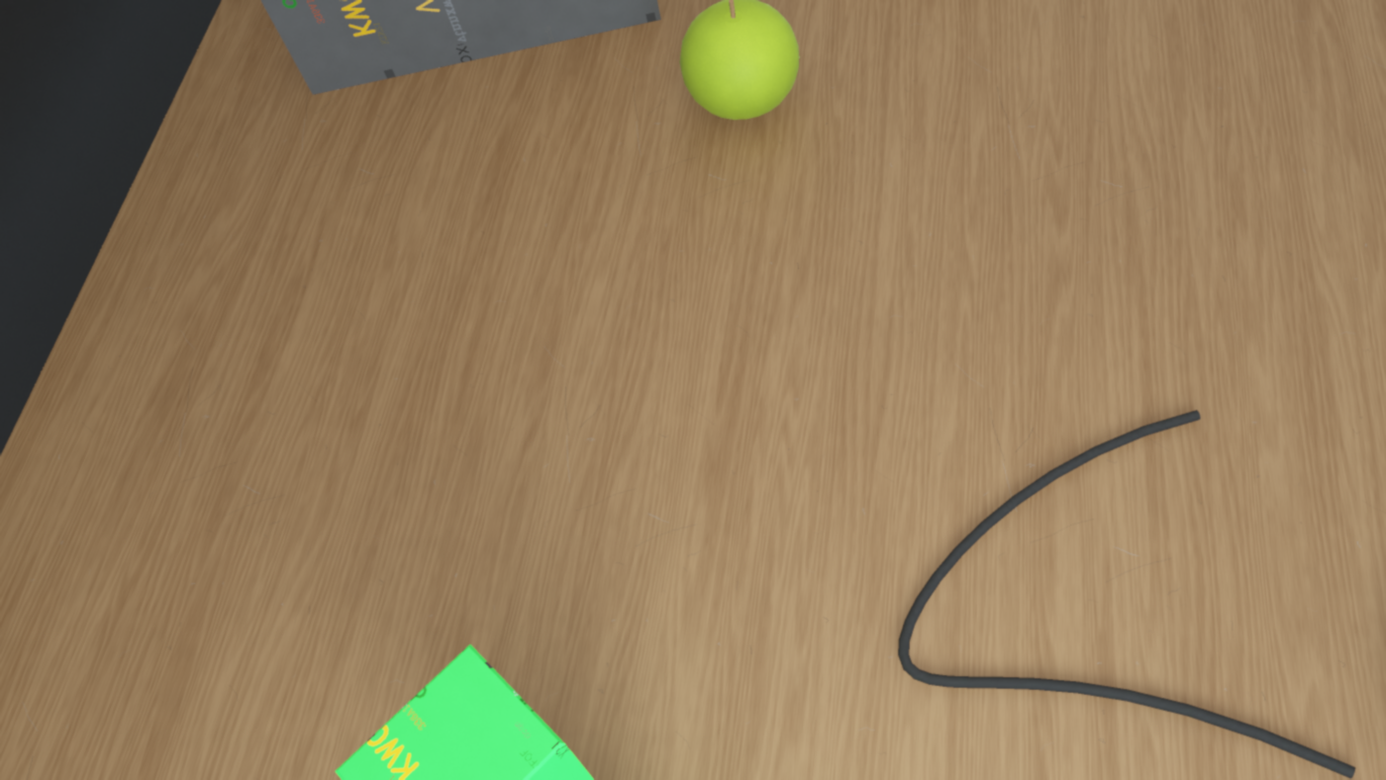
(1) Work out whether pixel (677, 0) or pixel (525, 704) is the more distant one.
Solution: pixel (677, 0)
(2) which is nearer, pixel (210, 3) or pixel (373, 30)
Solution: pixel (373, 30)
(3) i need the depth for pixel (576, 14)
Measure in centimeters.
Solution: 71.5
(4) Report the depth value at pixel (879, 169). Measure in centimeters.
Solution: 64.5
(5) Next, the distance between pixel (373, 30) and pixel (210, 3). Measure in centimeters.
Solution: 29.9
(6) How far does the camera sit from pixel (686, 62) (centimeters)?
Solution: 64.7
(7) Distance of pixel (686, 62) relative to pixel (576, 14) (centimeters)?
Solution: 10.5
